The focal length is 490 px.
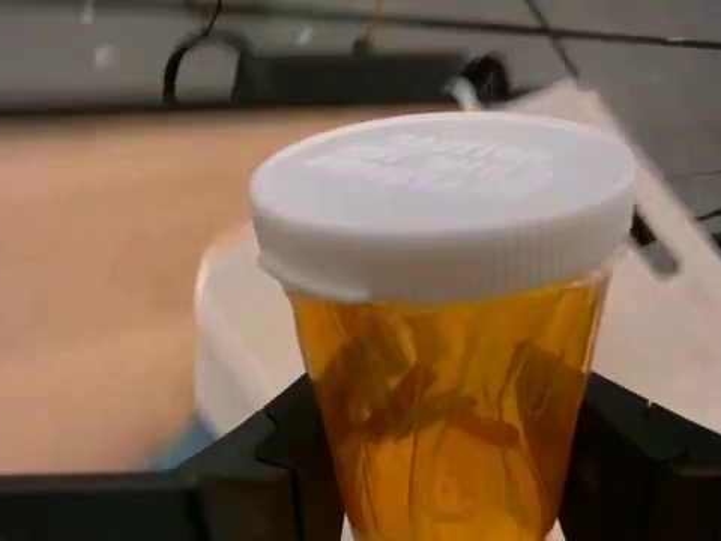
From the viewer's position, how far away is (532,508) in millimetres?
72

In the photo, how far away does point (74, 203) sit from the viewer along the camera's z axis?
1.384 feet

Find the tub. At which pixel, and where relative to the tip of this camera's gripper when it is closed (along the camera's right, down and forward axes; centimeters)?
[685, 325], offset (27.4, 2.9, 30.7)

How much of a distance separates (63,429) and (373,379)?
0.37 meters

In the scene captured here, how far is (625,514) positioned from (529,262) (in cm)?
3.7

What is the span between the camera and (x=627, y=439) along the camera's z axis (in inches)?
2.43

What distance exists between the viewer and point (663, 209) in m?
0.40

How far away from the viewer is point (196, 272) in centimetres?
43.8

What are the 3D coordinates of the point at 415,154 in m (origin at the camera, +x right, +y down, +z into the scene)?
(0.009, -0.018, 0.076)

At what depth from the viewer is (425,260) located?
0.187 ft

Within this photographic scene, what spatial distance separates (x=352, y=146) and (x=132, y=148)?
44.3 centimetres

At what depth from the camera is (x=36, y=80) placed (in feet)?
4.69

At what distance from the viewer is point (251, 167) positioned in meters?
0.50

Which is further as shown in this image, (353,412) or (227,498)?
(353,412)

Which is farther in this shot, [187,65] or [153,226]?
[187,65]

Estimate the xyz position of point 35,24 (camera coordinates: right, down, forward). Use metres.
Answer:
(-0.968, -0.732, 1.502)

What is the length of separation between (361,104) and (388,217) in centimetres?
56.3

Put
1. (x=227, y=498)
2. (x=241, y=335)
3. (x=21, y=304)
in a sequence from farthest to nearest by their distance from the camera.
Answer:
(x=21, y=304), (x=241, y=335), (x=227, y=498)
